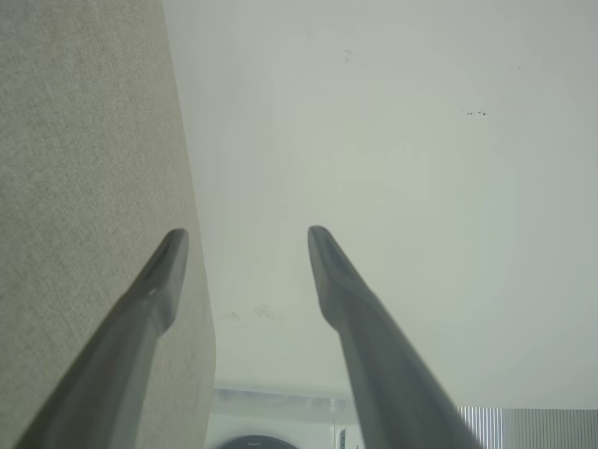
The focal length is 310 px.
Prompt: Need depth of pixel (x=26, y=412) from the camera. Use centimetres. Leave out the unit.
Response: 13.4

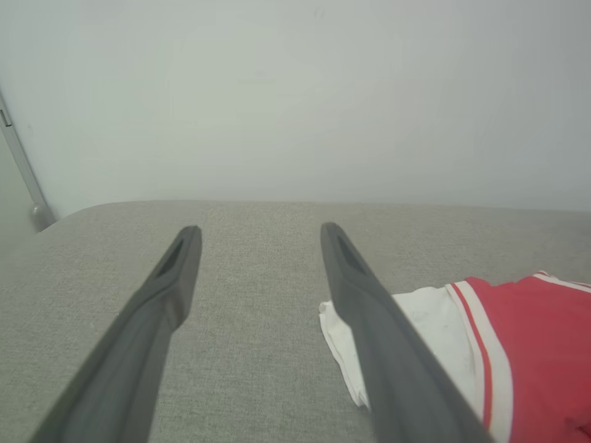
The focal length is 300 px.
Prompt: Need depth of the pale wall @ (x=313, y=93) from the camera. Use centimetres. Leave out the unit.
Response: 55.1

